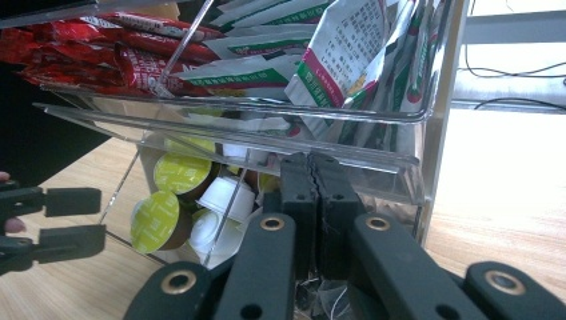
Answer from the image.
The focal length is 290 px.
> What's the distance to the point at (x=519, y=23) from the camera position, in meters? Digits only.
1.351
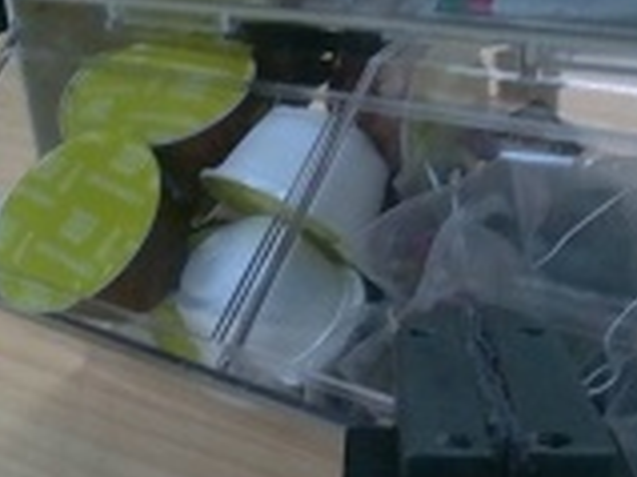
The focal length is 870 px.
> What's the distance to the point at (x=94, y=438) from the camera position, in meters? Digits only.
0.298
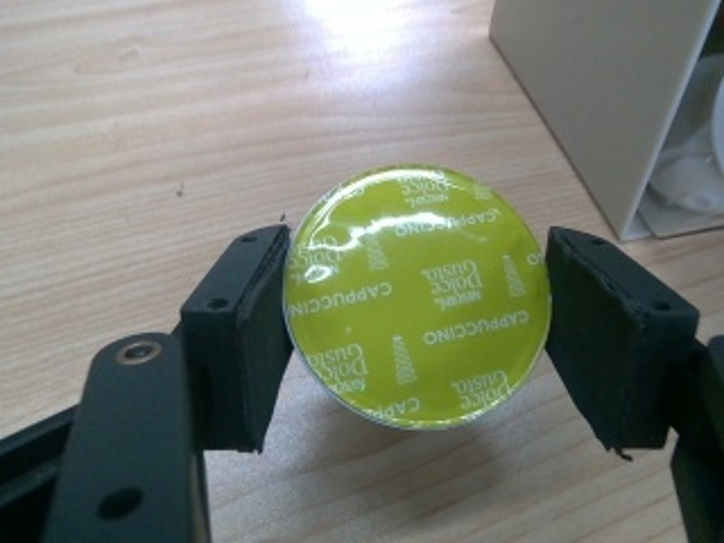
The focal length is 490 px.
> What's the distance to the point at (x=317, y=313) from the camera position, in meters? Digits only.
0.087
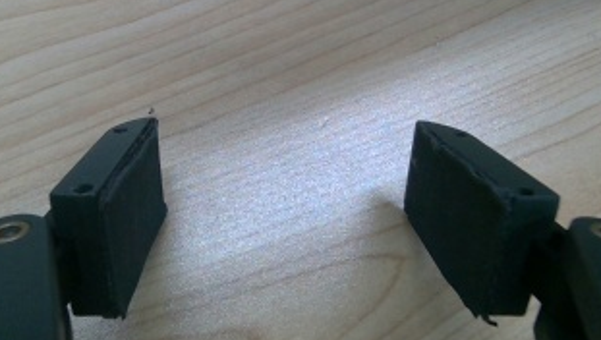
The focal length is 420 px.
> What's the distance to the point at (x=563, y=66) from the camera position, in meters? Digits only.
0.144
